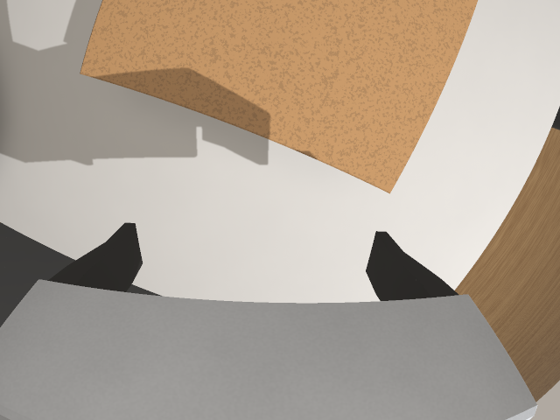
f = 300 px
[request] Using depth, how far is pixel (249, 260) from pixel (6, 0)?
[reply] 0.296 m
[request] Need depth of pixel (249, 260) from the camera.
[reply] 0.236 m
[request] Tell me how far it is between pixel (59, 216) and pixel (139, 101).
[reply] 0.124 m
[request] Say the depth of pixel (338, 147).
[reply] 0.135 m
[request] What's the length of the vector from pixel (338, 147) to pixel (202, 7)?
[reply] 0.086 m
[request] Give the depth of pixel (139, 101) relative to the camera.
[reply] 0.177 m
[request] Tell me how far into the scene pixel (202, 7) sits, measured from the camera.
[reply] 0.104 m
